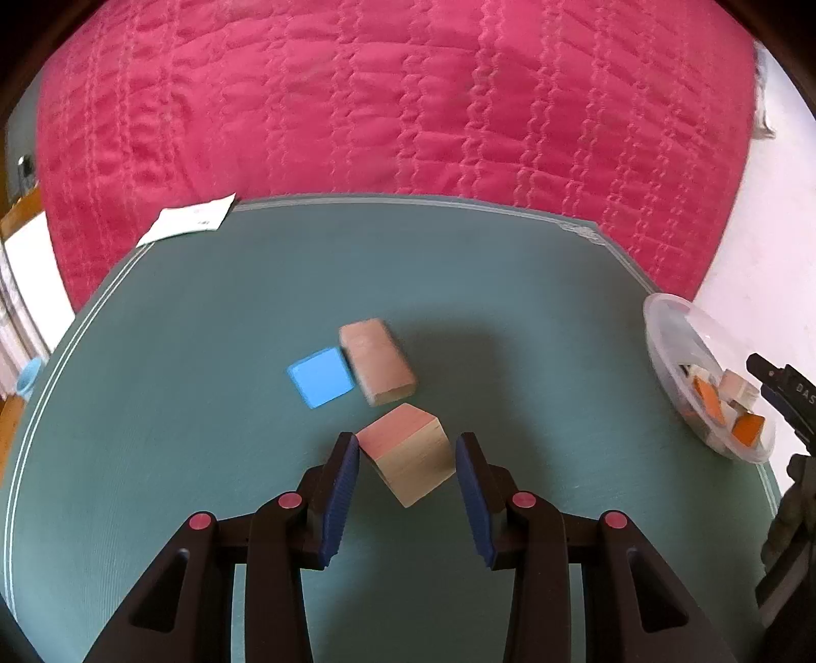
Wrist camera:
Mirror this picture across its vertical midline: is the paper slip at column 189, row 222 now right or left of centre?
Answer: Right.
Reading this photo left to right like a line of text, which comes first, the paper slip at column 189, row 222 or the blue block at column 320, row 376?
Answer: The paper slip.
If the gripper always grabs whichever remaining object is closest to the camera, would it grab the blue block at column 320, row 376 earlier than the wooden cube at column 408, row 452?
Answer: No.
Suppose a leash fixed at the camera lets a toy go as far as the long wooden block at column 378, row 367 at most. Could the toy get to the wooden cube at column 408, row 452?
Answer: Yes.
